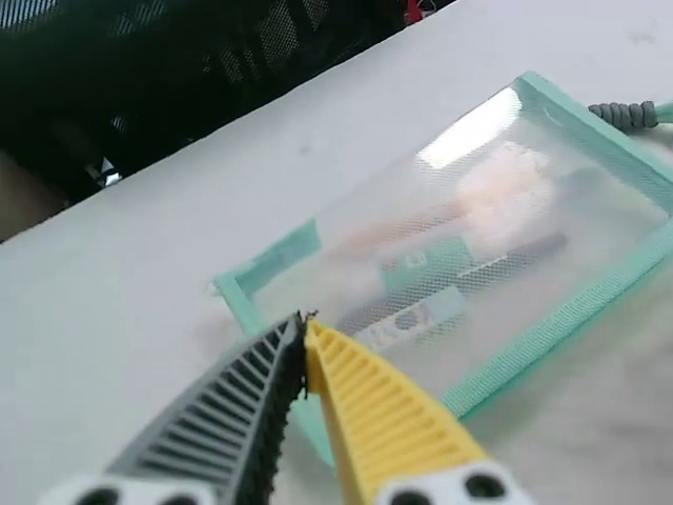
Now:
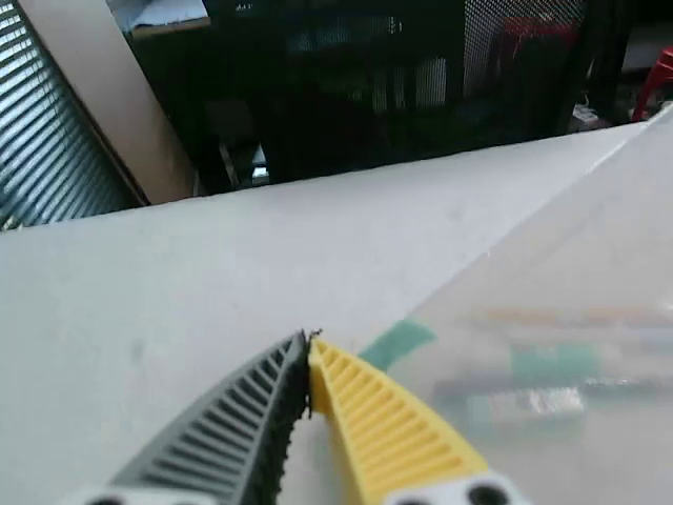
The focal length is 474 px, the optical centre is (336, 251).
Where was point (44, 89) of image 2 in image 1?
out of view
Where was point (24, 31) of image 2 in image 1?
out of view
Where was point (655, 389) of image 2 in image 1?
[526, 258]
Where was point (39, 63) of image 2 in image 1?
out of view
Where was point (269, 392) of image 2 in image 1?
on the gripper
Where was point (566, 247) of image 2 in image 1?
[416, 149]
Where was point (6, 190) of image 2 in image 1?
out of view
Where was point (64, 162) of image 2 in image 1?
out of view
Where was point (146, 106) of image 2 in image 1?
out of view
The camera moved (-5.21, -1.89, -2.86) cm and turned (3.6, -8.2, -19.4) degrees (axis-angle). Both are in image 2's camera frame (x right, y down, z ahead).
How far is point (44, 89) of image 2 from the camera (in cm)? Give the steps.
Same point in image 1: out of view, so can't triangulate
Depth ≈ 88.7 cm
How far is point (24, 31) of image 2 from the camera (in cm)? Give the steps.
Same point in image 1: out of view, so can't triangulate
Depth ≈ 85.2 cm
